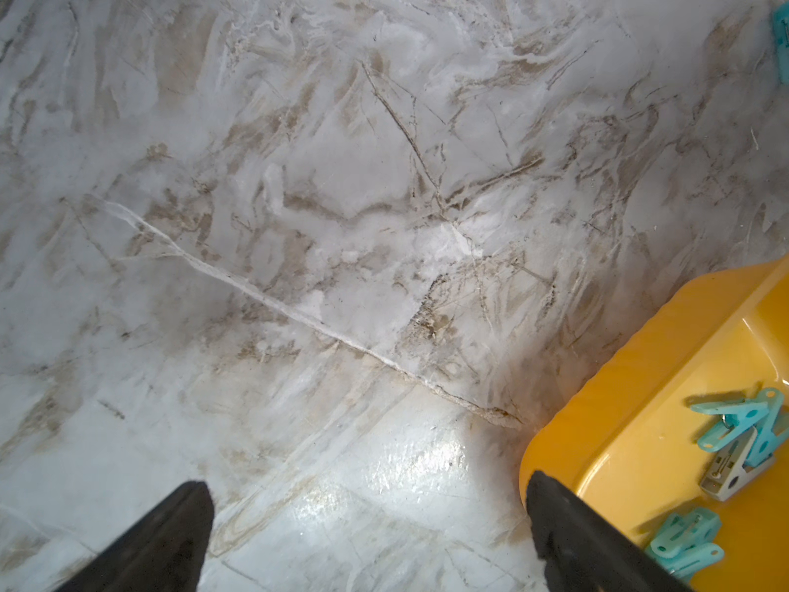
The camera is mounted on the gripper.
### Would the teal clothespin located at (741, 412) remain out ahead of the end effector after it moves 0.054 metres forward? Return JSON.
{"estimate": true}

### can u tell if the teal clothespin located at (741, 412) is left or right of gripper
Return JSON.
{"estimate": "right"}

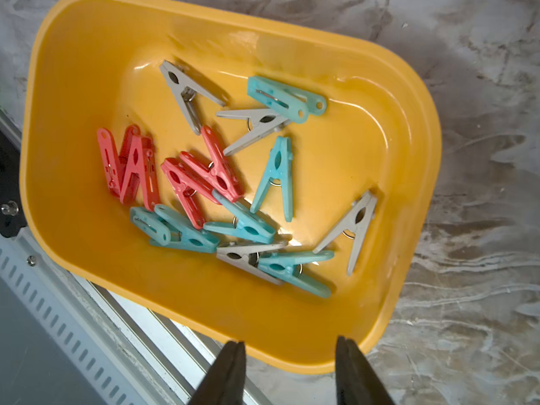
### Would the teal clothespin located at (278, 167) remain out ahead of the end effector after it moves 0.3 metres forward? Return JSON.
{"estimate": false}

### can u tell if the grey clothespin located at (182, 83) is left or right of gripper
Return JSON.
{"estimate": "left"}

